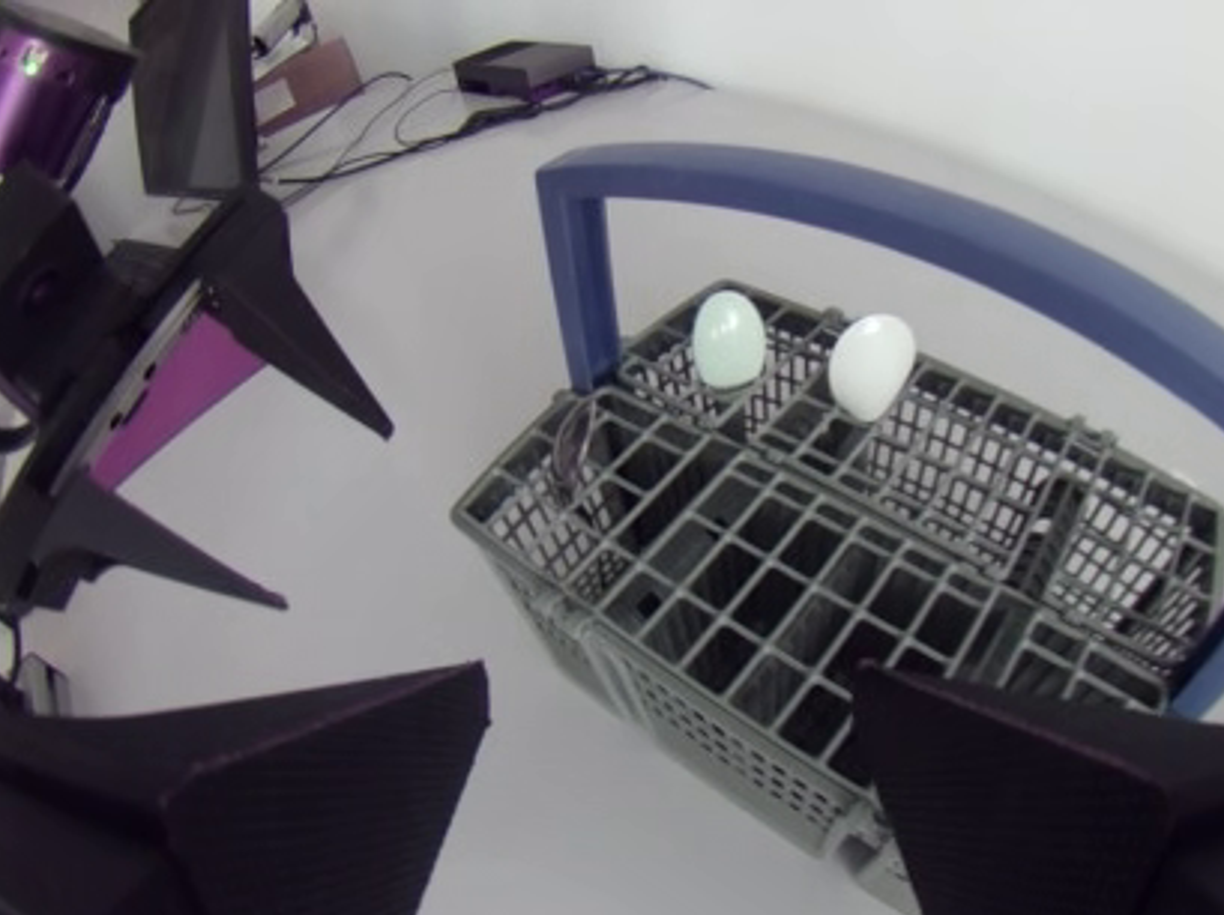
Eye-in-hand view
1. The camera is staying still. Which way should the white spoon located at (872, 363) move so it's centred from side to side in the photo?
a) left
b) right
a
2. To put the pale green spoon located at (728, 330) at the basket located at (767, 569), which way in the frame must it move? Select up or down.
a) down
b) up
a
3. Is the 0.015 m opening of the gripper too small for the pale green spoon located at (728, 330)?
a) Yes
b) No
a
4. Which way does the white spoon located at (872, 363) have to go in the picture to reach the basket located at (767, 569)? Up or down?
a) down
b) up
a
